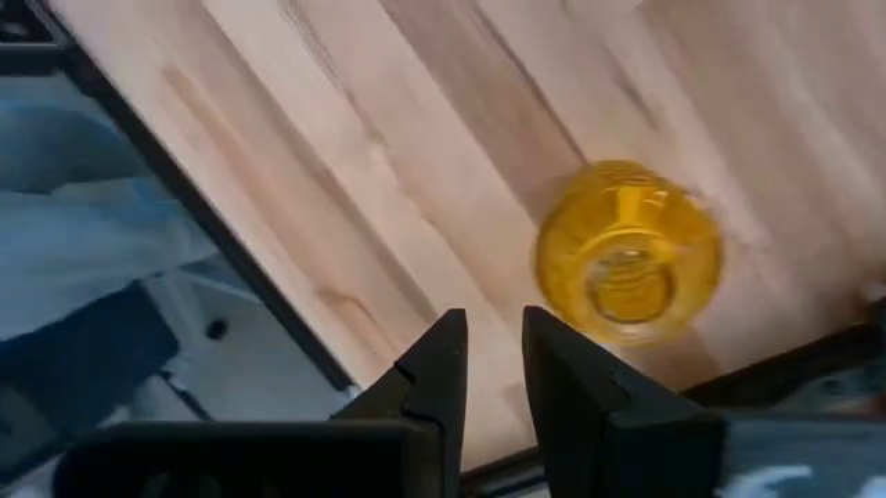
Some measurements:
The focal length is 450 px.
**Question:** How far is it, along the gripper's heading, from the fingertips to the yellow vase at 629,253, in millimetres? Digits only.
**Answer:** 52

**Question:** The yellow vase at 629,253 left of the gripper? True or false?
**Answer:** false

